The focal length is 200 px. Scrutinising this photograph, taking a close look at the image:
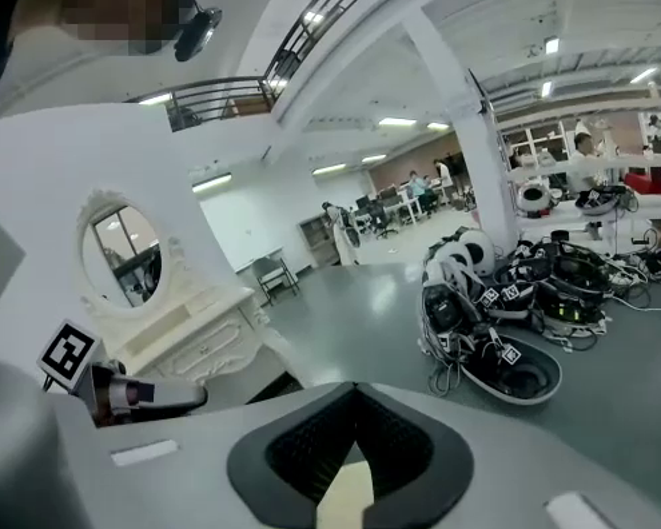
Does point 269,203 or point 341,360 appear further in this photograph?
point 269,203

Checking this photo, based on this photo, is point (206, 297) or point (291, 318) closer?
point (206, 297)

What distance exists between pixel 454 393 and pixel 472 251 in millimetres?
1015

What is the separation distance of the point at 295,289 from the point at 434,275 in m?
2.83

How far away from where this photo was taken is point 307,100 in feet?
7.34

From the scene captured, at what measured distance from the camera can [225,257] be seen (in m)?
1.10

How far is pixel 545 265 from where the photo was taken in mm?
852

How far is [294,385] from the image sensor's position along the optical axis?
4.006 feet

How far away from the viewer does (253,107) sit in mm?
2681

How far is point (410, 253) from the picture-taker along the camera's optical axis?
303.1cm

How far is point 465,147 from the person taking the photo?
127.9cm

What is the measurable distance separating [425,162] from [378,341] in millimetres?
5688

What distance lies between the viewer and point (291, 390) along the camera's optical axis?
1.18m

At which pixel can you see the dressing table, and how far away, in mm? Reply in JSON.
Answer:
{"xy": [184, 330], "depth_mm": 696}

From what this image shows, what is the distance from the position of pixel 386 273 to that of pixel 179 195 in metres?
2.21

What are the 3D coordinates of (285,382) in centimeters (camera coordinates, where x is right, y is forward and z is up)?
(-33.0, 125.0, -80.3)

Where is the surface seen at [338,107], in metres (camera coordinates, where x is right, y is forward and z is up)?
(0.064, 2.863, 2.546)

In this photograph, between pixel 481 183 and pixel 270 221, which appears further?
pixel 270 221

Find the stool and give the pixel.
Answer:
[343, 494]
